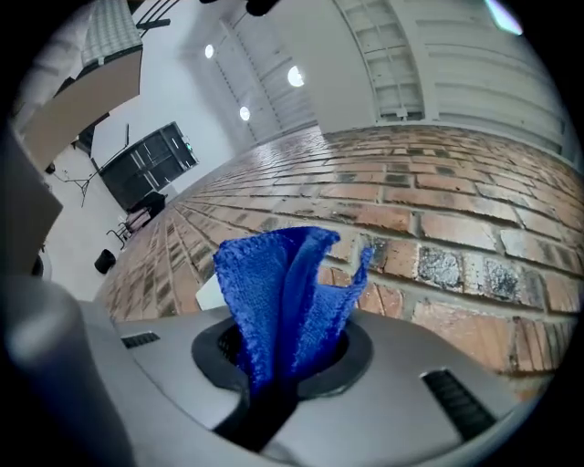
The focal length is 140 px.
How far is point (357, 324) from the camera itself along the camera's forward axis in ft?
0.211

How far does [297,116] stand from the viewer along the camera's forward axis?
10.270 feet

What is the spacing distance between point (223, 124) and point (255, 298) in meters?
5.724

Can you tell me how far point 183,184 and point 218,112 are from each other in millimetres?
2756

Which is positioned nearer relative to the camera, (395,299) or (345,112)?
(395,299)

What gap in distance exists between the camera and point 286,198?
1.016 feet

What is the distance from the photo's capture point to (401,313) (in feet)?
0.281

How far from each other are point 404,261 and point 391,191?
138 millimetres

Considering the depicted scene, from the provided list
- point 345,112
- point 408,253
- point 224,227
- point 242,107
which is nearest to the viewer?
point 408,253

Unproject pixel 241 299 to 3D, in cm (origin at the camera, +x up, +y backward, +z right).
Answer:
(-3.6, -6.4, -2.6)

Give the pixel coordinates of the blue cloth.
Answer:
(287, 292)

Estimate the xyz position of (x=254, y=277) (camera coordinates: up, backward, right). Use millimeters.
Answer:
(-26, -72, -21)

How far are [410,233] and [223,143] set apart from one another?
5.451 meters

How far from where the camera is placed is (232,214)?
36.2cm

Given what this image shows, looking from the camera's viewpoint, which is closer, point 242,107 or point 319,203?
point 319,203

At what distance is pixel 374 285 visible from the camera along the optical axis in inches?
4.47

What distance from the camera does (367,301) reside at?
0.106 metres

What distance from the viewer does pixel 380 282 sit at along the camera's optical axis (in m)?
0.113
